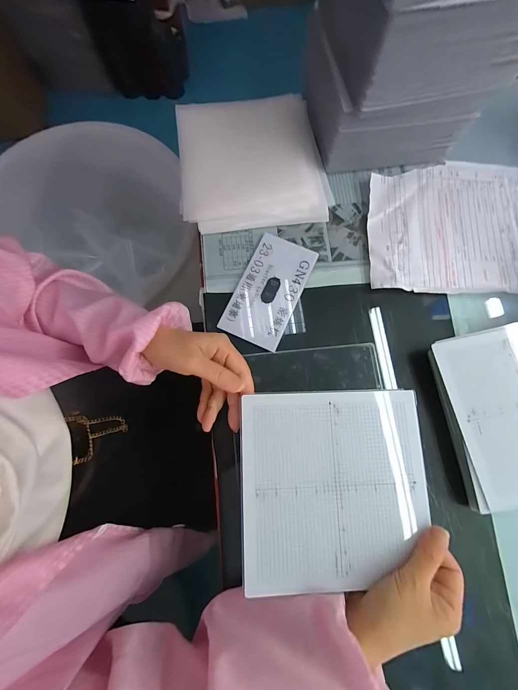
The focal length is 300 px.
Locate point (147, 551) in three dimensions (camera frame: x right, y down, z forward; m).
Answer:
(-0.127, 0.236, 0.341)

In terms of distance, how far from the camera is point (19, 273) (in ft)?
1.040

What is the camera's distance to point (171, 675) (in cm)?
27.1

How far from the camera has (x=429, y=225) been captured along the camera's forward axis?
0.418m

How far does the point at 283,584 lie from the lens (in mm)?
270

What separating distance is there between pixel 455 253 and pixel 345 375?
0.233m

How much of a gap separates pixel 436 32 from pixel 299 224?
0.215m

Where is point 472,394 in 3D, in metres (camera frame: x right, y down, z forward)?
(0.240, 0.056, 0.334)

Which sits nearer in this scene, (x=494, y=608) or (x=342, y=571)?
(x=342, y=571)

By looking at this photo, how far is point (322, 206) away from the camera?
42.0cm

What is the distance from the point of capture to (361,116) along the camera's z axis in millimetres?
343

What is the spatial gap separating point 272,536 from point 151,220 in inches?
33.09

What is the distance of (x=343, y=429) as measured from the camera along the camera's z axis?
0.303 meters

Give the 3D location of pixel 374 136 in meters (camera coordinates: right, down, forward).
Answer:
(0.145, -0.263, 0.376)

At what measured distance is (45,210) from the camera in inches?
31.35

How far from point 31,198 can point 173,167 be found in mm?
384

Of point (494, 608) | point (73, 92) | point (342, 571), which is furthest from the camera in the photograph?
point (73, 92)

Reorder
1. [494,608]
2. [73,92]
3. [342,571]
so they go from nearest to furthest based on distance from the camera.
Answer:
1. [342,571]
2. [494,608]
3. [73,92]

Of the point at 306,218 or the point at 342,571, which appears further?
the point at 306,218

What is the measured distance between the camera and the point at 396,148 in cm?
40.7

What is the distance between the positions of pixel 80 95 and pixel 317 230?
1680mm

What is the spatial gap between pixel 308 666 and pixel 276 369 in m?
0.261

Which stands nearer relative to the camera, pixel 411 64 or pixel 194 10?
pixel 411 64
